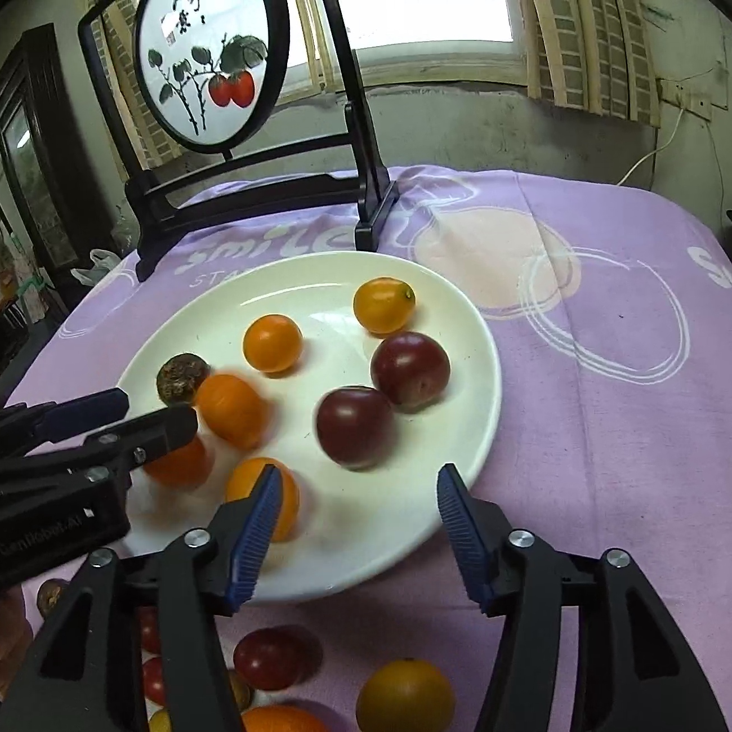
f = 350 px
Suppose the blurred dark red plum is rotated so it points at the blurred mandarin near (231, 410). Does it then point left or right in the camera's view?
[a] left [b] right
[a]
If the aim is to nudge the blurred dark red plum so it ends up further from the blurred mandarin near (231, 410), should the gripper contact the blurred dark red plum on its left or right side from the camera's perspective?
[a] left [b] right
[a]
